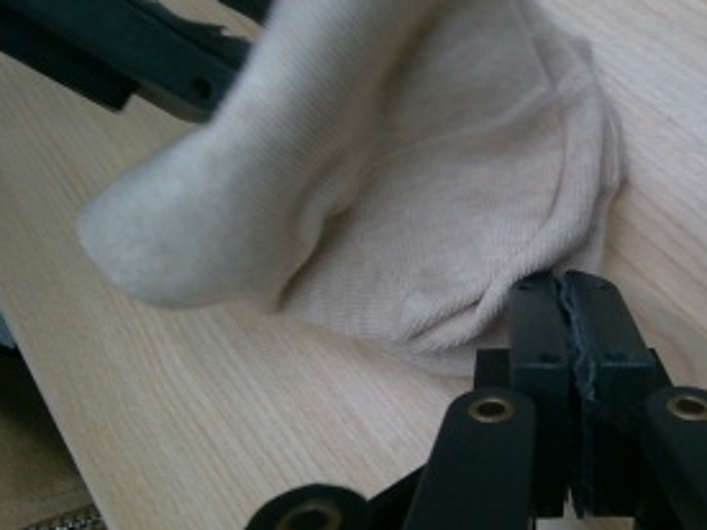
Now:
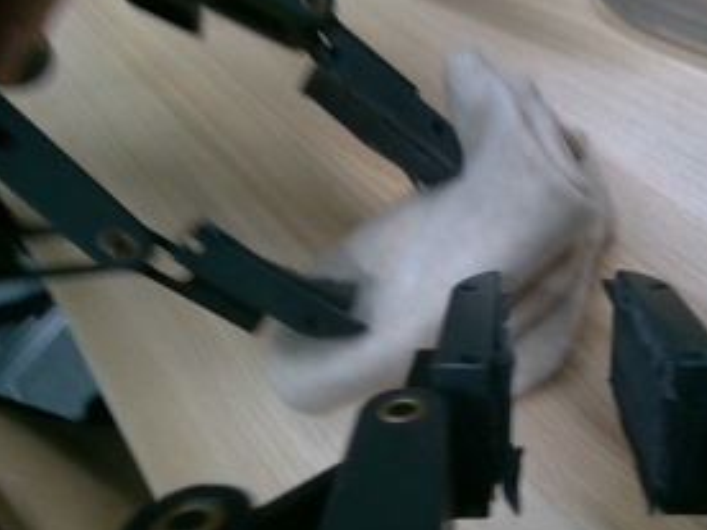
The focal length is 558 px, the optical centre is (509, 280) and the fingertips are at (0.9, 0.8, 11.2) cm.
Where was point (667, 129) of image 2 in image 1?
[695, 47]
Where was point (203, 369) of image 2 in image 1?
[130, 309]
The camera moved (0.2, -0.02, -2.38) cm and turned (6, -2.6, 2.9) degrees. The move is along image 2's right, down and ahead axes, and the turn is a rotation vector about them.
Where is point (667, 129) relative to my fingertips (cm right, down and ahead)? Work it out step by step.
Match in image 1: (695, 47)
Lens distortion: small
Corrected for the turn = (695, 47) rotated by (-6, 2.6, -2.9) degrees = (705, 101)
Disparity in x = 705 - 667 = 38 px
Pixels from centre = 705 - 509 = 196 px
Depth = (focal length * move right - pixels from centre * move ahead) / disparity = (558 * 0.2 - 196 * (-2.38)) / 38 = (111.6 - (-466.48)) / 38 = 578.08 / 38 = 15.2 cm
Right of the camera = (x - centre x) * depth / focal length = (667 - 509) * 15.2 / 558 = 4.3 cm
Down from the camera = (y - centre y) * depth / focal length = (129 - 280) * 15.2 / 558 = -4.1 cm
From the fingertips = (right, down, depth) - fingertips = (4.3, -4.1, 15.2) - (0.9, 0.8, 11.2) = (3.4, -4.9, 4.0) cm
Would closing now pinch that exact spot? no
